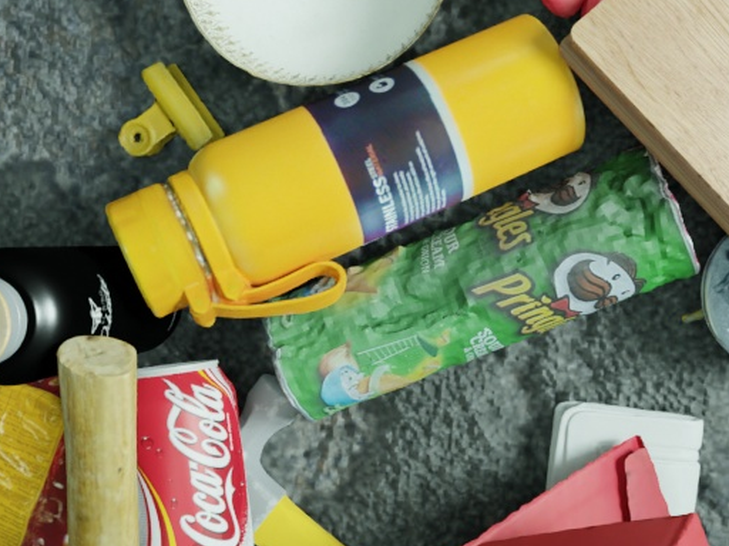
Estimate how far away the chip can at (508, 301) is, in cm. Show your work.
Edges: (273, 365), (679, 208)
True span parallel to the image plane ≈ 22.6 cm
Span in pixels = √((679 - 273)² + (365 - 208)²) = 435 px
Focal length ≈ 1310 px
Distance from the camera = focal length · true span / span in pixels = 1310 · 22.6 / 435 = 68.1 cm
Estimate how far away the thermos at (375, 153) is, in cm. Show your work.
Edges: (133, 279), (581, 98)
True span parallel to the image plane ≈ 23.9 cm
Span in pixels = √((581 - 133)² + (279 - 98)²) = 483 px
Distance from the camera = focal length · true span / span in pixels = 1310 · 23.9 / 483 = 64.8 cm
